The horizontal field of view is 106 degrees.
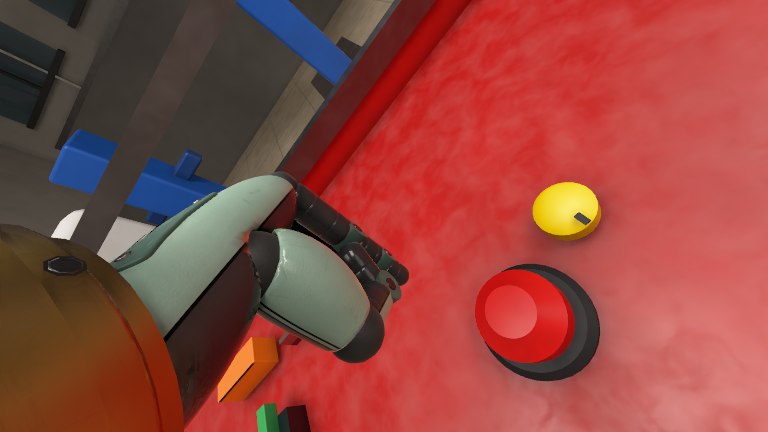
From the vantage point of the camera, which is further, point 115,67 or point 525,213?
point 115,67

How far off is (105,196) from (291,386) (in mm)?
435

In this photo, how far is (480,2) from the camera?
1.709 ft

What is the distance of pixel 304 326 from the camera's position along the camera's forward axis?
7.8 cm

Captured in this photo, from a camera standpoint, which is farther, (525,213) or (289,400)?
(289,400)

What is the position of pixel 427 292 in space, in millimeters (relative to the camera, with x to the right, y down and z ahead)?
(58, 102, 388)

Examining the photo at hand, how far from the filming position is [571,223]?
0.887 ft

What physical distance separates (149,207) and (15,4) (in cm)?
277.2

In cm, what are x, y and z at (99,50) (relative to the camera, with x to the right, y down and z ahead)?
(-288.7, -167.9, 294.5)

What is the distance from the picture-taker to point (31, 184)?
297.8 centimetres

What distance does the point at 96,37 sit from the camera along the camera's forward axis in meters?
2.914

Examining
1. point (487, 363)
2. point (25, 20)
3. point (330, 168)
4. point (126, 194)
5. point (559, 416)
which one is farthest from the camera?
point (25, 20)

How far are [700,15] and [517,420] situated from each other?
0.436 metres

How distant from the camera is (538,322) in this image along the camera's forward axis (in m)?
0.235

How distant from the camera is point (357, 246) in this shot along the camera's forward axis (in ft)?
0.400

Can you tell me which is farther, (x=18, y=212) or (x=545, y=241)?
(x=18, y=212)

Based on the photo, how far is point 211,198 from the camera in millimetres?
84

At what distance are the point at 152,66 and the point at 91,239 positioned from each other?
148.63 inches

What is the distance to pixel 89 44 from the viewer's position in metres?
2.923

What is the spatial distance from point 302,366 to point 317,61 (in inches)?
89.86

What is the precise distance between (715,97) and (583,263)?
0.185 meters

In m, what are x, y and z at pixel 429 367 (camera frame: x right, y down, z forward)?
(0.055, 0.183, 0.350)

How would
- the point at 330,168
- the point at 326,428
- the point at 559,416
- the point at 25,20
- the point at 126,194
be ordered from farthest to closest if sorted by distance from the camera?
the point at 25,20, the point at 330,168, the point at 126,194, the point at 326,428, the point at 559,416
